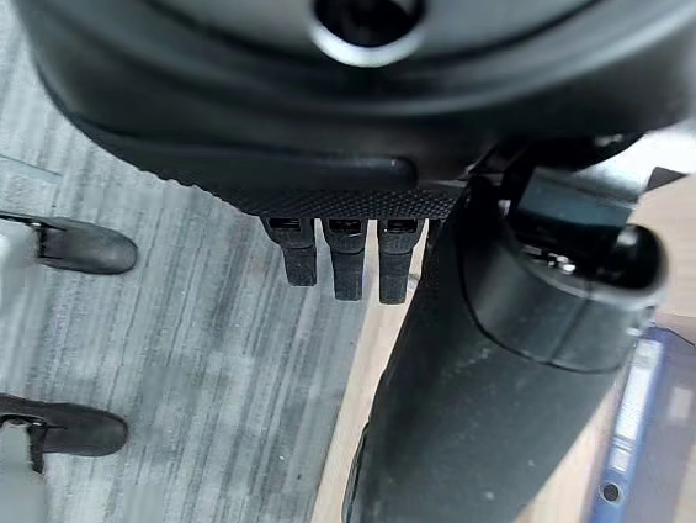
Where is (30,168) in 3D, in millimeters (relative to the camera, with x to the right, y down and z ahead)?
(-394, -114, 506)

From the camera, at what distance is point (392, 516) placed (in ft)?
0.219

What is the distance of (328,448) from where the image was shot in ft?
2.408

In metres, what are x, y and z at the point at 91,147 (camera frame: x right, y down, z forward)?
(-0.336, -0.149, 0.534)

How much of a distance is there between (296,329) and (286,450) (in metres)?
0.227

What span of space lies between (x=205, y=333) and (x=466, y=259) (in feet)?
2.025

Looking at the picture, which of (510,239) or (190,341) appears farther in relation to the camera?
(190,341)

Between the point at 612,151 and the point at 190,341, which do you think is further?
the point at 190,341

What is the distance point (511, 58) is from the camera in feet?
0.133

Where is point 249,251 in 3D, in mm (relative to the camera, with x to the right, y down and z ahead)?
(-161, -16, 633)

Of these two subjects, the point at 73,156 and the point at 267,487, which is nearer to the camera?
the point at 73,156

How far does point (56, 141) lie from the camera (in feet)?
1.698

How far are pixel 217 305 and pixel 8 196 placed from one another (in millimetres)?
281

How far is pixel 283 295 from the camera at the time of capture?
26.26 inches

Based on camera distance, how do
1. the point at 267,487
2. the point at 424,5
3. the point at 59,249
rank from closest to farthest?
the point at 424,5 → the point at 59,249 → the point at 267,487

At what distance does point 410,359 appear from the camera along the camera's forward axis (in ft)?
0.203

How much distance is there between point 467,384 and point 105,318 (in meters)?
0.612

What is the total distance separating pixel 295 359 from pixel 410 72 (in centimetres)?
68.1

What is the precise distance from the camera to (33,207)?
50.9 cm

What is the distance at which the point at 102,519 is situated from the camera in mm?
559

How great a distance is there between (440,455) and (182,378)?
623 mm

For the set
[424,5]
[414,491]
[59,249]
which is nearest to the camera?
[424,5]

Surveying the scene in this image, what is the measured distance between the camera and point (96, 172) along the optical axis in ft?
1.763
